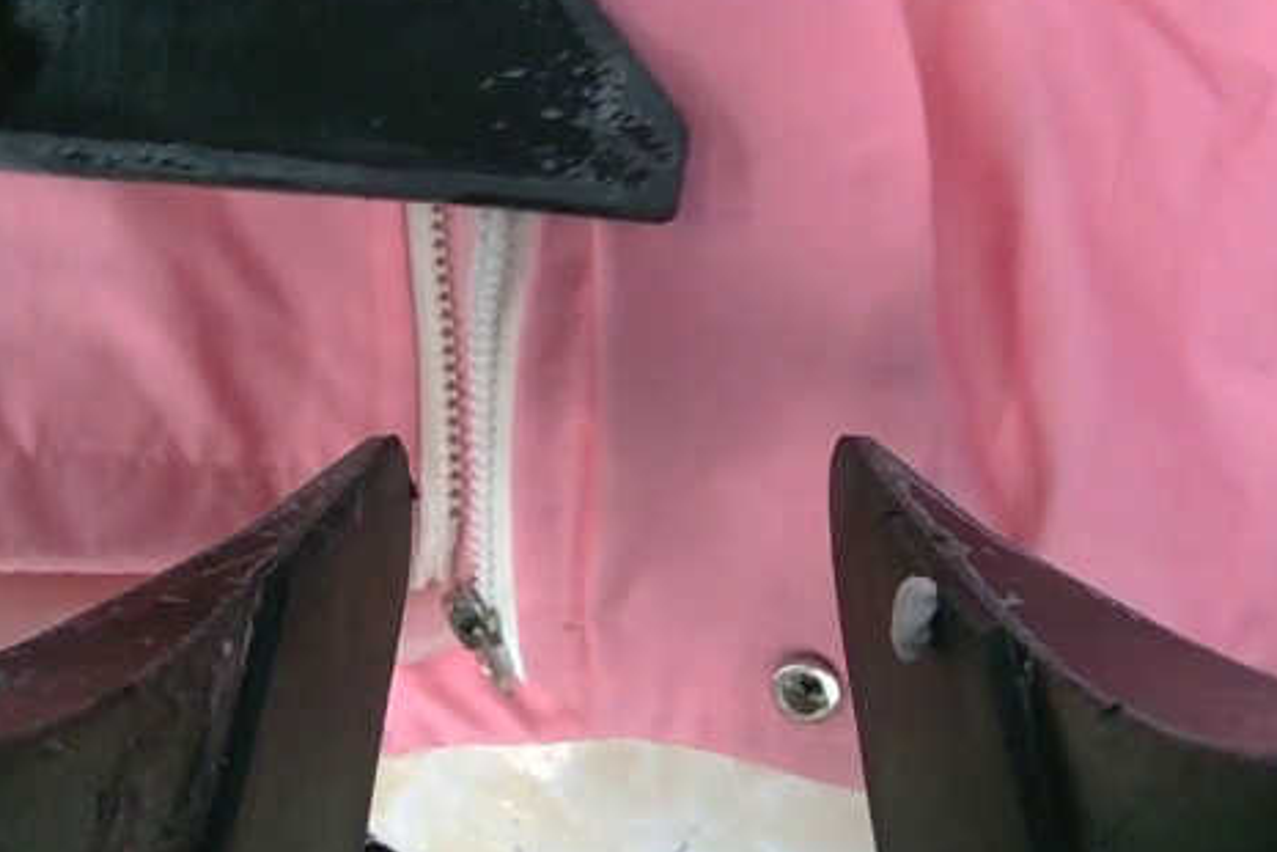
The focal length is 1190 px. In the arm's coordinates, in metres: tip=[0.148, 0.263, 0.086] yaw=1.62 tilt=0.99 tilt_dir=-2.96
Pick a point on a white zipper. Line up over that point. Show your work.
White zipper: at (468, 243)
Spot straight below the gripper: (674, 455)
Gap right in the picture ≈ -0.036 m
Gap up in the picture ≈ 0.035 m
Picture right, in the arm's axes = (cos(yaw), sin(yaw)) = (cos(1.62), sin(1.62)) = (-0.049, 0.999)
Picture up, in the arm's axes = (-sin(yaw), cos(yaw)) = (-0.999, -0.049)
Move = gap right × picture right + gap up × picture up = -0.036 × (-0.049, 0.999) + 0.035 × (-0.999, -0.049) = (-0.033, -0.038) m
New position = tip + move = (0.148, 0.263) + (-0.033, -0.038) = (0.115, 0.225) m
Distance to move = √((-0.033)² + (-0.038)²) = 0.050 m
Already lined up (within 0.02 m)? 0.050 ≥ 0.02, so no
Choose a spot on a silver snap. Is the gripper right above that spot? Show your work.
Silver snap: at (808, 688)
Spot straight below the gripper: (674, 455)
Gap right in the picture ≈ 0.019 m
Gap up in the picture ≈ -0.038 m
Picture right, in the arm's axes = (cos(yaw), sin(yaw)) = (cos(1.62), sin(1.62)) = (-0.049, 0.999)
Picture up, in the arm's axes = (-sin(yaw), cos(yaw)) = (-0.999, -0.049)
Move = gap right × picture right + gap up × picture up = 0.019 × (-0.049, 0.999) + (-0.038) × (-0.999, -0.049) = (0.037, 0.021) m
New position = tip + move = (0.148, 0.263) + (0.037, 0.021) = (0.185, 0.284) m
Distance to move = √(0.037² + 0.021²) = 0.043 m
Lined up (within 0.02 m)? 0.043 ≥ 0.02, so no
